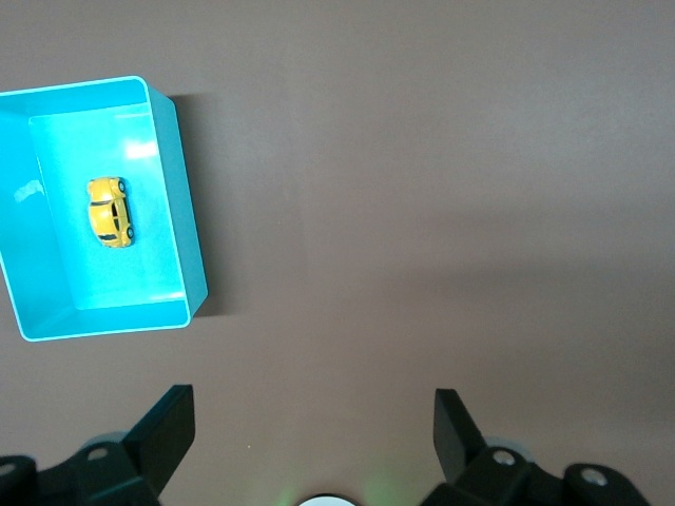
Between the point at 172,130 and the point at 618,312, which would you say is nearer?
the point at 172,130

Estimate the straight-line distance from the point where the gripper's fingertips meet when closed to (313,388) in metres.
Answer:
0.534

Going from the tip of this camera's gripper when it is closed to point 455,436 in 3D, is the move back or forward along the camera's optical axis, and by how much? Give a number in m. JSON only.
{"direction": "back", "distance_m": 0.042}

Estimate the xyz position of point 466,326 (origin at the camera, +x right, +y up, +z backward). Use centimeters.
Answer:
(19.9, -10.9, -64.7)

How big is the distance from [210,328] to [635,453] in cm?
74.3

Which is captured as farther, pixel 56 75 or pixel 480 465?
pixel 56 75

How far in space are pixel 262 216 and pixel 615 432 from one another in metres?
0.684

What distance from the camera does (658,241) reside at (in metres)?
0.612

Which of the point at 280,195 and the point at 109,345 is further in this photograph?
the point at 109,345

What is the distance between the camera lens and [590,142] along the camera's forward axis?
583mm

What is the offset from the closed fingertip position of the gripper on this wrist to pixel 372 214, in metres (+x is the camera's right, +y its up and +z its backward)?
(0.058, 0.126, -0.447)

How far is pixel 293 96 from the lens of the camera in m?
0.578

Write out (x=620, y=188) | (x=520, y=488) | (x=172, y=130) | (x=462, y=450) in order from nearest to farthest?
(x=520, y=488) < (x=462, y=450) < (x=172, y=130) < (x=620, y=188)

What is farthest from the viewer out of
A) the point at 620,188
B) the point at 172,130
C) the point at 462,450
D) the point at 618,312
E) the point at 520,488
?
the point at 618,312

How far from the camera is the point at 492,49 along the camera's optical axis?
0.559 m

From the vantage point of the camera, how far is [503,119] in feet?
1.900

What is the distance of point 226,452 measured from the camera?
0.704m

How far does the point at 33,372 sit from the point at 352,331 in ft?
1.772

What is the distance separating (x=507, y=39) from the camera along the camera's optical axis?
0.556m

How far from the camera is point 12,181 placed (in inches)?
22.16

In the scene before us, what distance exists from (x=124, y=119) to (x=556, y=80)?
618 millimetres

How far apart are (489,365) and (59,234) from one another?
711mm

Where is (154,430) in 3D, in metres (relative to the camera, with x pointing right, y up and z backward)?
(-0.054, -0.050, -0.118)

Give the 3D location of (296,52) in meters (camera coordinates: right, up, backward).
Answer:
(-0.061, 0.286, -0.565)

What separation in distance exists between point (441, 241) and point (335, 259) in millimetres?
162

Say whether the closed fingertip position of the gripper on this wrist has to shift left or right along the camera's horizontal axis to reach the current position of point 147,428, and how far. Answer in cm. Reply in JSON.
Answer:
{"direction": "left", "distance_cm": 4.6}

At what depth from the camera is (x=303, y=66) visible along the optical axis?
56.9 centimetres
